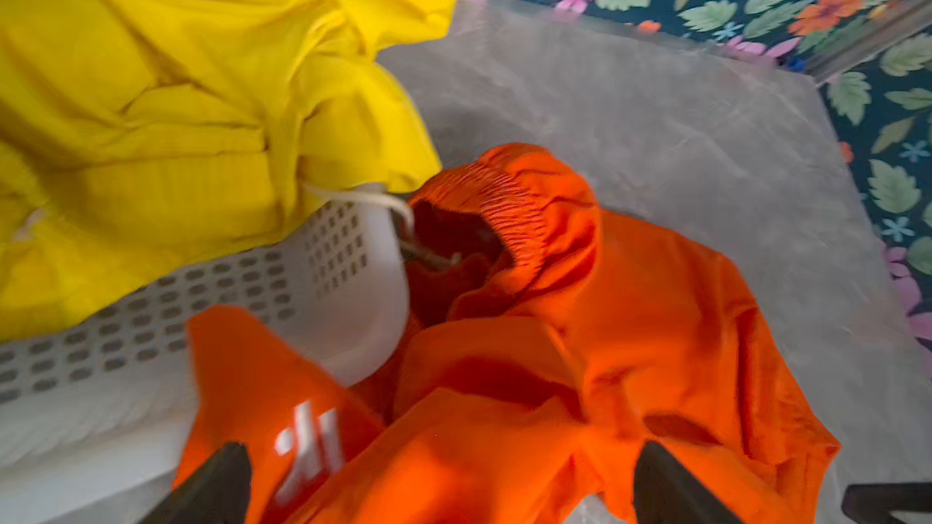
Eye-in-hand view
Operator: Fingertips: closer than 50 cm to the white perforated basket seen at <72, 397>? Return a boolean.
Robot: True
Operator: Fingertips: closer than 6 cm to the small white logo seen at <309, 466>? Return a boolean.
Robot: False
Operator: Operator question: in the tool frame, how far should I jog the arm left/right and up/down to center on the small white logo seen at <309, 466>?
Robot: 4.6 cm left; 5.0 cm down
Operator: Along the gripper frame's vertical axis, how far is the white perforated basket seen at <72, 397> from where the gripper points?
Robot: 10.3 cm down
